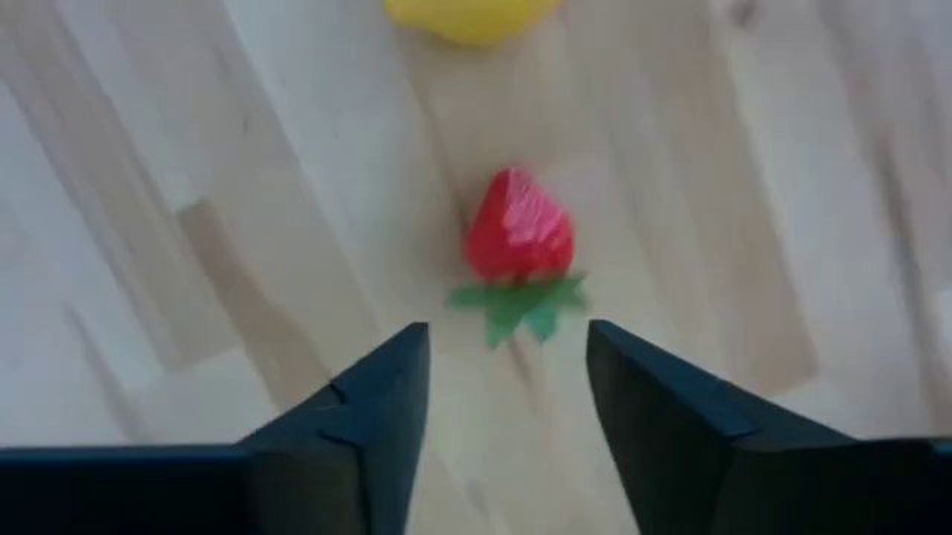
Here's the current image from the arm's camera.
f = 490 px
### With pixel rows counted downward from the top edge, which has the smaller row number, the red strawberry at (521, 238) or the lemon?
the lemon

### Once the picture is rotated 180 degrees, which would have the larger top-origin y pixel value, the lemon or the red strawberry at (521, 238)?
the lemon

